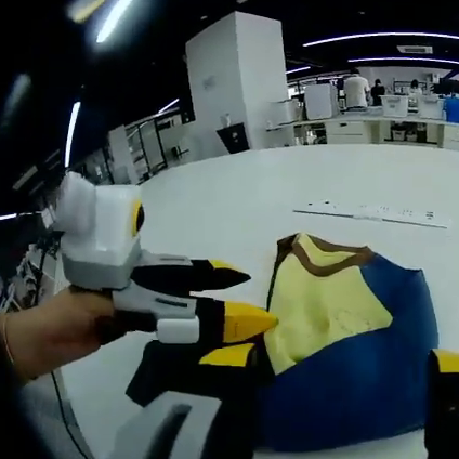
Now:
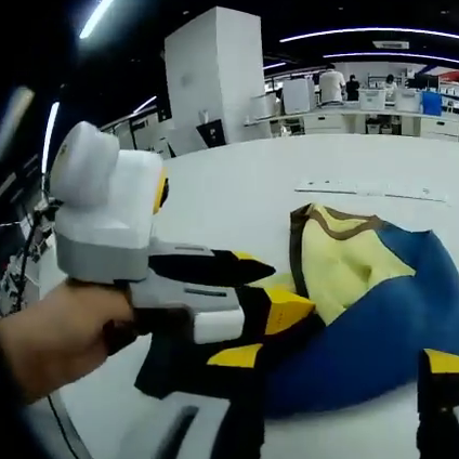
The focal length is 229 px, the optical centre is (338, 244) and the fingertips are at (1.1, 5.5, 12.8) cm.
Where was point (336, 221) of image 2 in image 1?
[321, 253]
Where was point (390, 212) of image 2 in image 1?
[383, 242]
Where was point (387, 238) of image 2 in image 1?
[370, 276]
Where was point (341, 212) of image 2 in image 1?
[329, 243]
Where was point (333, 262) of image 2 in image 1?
[305, 303]
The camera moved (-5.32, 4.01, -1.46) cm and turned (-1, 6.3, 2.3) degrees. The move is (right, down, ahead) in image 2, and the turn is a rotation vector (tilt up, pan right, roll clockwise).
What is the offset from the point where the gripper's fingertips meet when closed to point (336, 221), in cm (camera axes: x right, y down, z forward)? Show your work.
Match in image 1: (321, 253)
Lens distortion: small
With the camera's turn undone = (321, 253) rotated by (1, -6.3, -2.3) degrees = (296, 250)
Shift in x = 296 - 336 = -40 px
Pixels from centre = 296 - 338 = -42 px
Depth = (focal length * move right - pixels from centre * move ahead) / shift = (229 * (-5.32) - (-42) * (-1.46)) / (-40) = (-1218.28 - 61.32) / (-40) = -1279.6 / (-40) = 32.0 cm
Right of the camera = (x - centre x) * depth / focal length = (336 - 338) * 32.0 / 229 = -0.3 cm
Down from the camera = (y - centre y) * depth / focal length = (221 - 244) * 32.0 / 229 = -3.2 cm
Offset = (right, down, depth) - fingertips = (-0.3, -3.2, 32.0) - (1.1, 5.5, 12.8) = (-1.4, -8.7, 19.2) cm
Between the fingers? no
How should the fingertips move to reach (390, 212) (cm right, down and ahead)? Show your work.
Match in image 1: (383, 242)
Lens distortion: small
With the camera's turn undone = (383, 242) rotated by (1, -6.3, -2.3) degrees = (357, 237)
Shift in x = 357 - 390 = -33 px
Pixels from centre = 357 - 338 = 19 px
Depth = (focal length * move right - pixels from centre * move ahead) / shift = (229 * (-5.32) - 19 * (-1.46)) / (-33) = (-1218.28 - (-27.74)) / (-33) = -1190.54 / (-33) = 36.1 cm
Right of the camera: about 8.4 cm
Down from the camera: about -5.2 cm
Offset = (right, down, depth) - fingertips = (8.4, -5.2, 36.1) - (1.1, 5.5, 12.8) = (7.3, -10.7, 23.3) cm
Between the fingers? no
